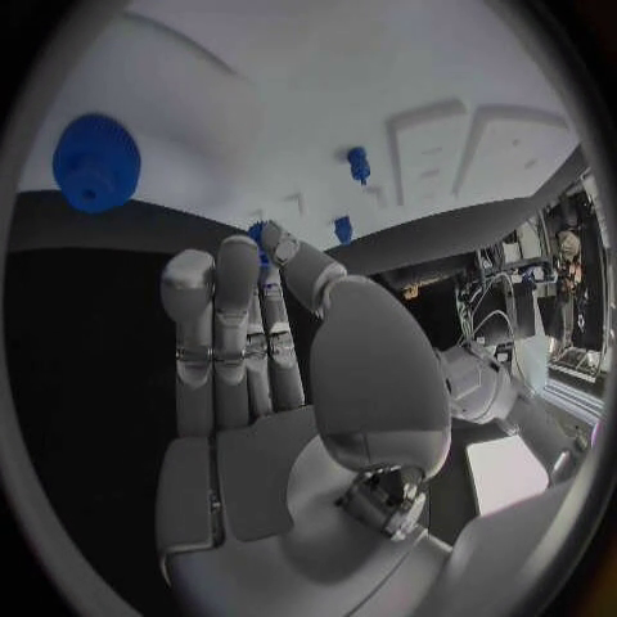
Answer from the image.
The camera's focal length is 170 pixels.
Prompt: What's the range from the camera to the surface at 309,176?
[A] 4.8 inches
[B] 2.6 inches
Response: A

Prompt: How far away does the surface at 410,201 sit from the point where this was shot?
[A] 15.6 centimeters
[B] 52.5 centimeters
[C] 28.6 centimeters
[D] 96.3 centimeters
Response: A

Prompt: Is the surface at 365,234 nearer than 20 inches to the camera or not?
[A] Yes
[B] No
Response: A

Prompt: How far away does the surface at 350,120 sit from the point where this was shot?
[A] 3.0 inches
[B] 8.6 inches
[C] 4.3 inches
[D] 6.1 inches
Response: A

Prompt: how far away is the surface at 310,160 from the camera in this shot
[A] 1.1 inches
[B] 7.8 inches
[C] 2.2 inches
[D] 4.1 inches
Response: D

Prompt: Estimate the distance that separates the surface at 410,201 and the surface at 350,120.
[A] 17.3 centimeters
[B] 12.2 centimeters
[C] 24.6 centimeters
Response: B

